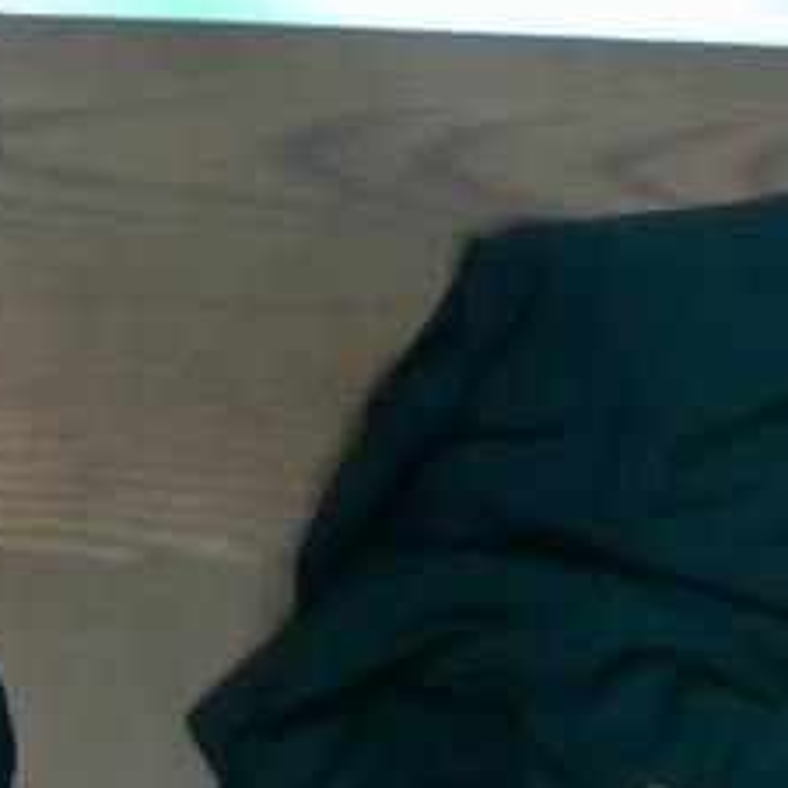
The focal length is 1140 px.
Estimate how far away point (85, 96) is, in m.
0.709
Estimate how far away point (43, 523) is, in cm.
58.2
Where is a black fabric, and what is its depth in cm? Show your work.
Pixel: (667, 530)
Edge pixels: (524, 225), (653, 781)
Size in pixels = √((653 - 524)² + (781 - 225)²) = 571 px
Physical size ≈ 31.4 cm
Distance = focal length × physical size / size in pixels = 1140 × 31.4 / 571 = 62.7 cm
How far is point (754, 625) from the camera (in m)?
0.579
